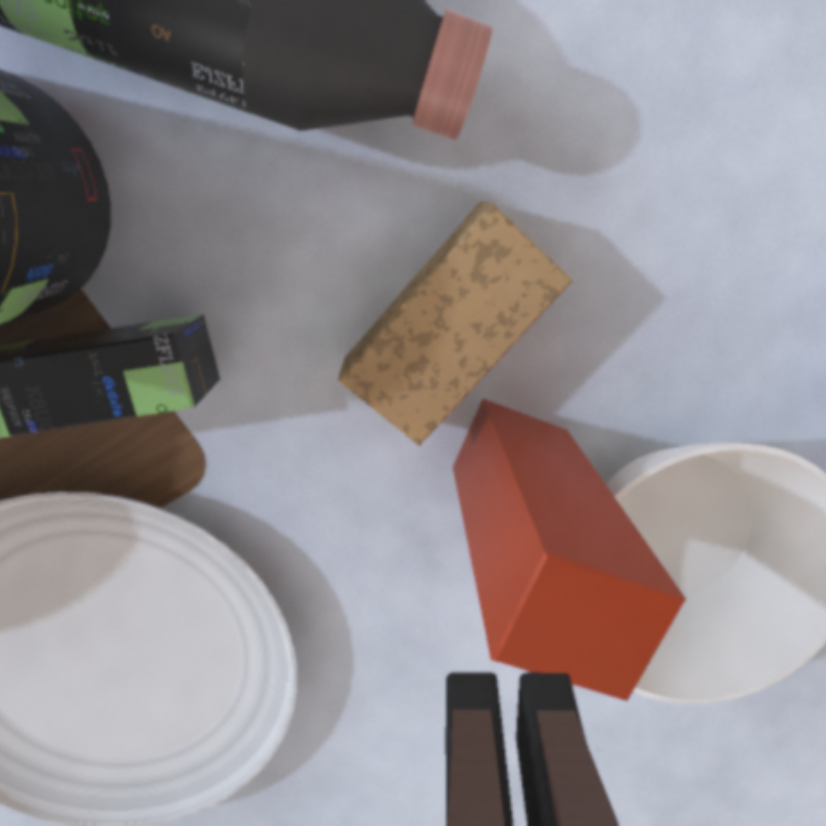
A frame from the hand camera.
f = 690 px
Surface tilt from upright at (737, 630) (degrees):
23
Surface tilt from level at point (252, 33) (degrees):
22
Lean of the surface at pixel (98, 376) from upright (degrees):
90
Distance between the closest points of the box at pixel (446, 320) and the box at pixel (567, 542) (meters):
0.013
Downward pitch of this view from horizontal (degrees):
72
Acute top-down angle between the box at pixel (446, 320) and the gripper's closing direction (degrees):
49
